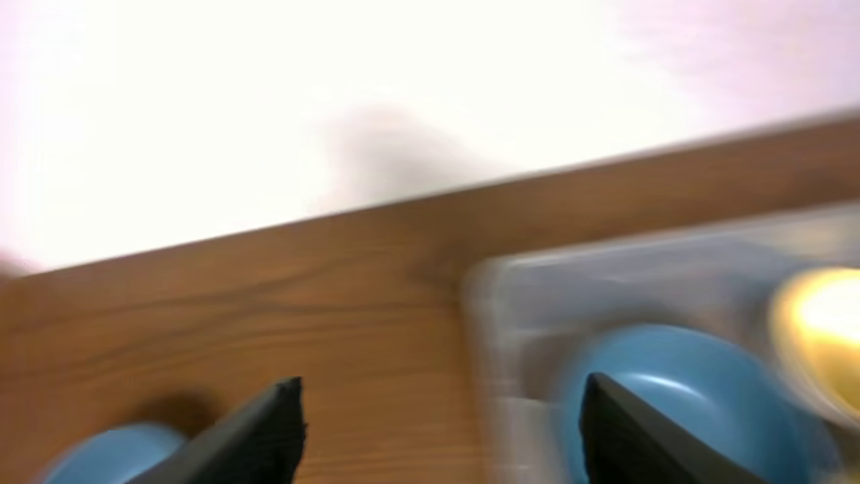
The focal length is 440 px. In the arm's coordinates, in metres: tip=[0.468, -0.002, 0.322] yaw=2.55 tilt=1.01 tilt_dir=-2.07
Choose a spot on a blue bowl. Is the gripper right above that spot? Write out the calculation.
Blue bowl: at (685, 370)
Spot straight below the gripper: (484, 481)
Offset right in the image ≈ 0.174 m
Offset up in the image ≈ 0.078 m
Image right, in the arm's axes = (cos(yaw), sin(yaw)) = (cos(2.55), sin(2.55)) = (-0.830, 0.558)
Image up, in the arm's axes = (-sin(yaw), cos(yaw)) = (-0.558, -0.830)
Move = offset right × image right + offset up × image up = 0.174 × (-0.830, 0.558) + 0.078 × (-0.558, -0.830) = (-0.188, 0.032) m
New position = tip + move = (0.468, -0.002) + (-0.188, 0.032) = (0.280, 0.030) m
Length of the move = √((-0.188)² + 0.032²) = 0.191 m
Lined up (within 0.02 m)? 0.191 ≥ 0.02, so no
